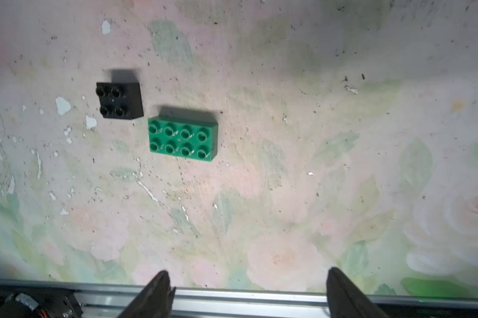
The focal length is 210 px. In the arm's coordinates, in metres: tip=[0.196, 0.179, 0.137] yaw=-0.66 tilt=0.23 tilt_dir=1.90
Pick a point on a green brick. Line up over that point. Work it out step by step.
Green brick: pixel (184, 138)
Going straight down, the gripper lands at: (270, 168)
Offset right in the image ≈ -0.079 m
Offset up in the image ≈ 0.031 m
Image right, in the arm's axes = (cos(yaw), sin(yaw)) = (cos(-0.66), sin(-0.66)) = (0.790, -0.613)
Image up, in the arm's axes = (-sin(yaw), cos(yaw)) = (0.613, 0.790)
Move = offset right · image right + offset up · image up = -0.079 · (0.790, -0.613) + 0.031 · (0.613, 0.790) = (-0.043, 0.073) m
Target = tip + move = (0.196, 0.179) + (-0.043, 0.073) = (0.153, 0.252) m
Distance to move = √((-0.043)² + 0.073²) = 0.085 m
Lined up before moving (within 0.02 m)? 0.085 ≥ 0.02, so no
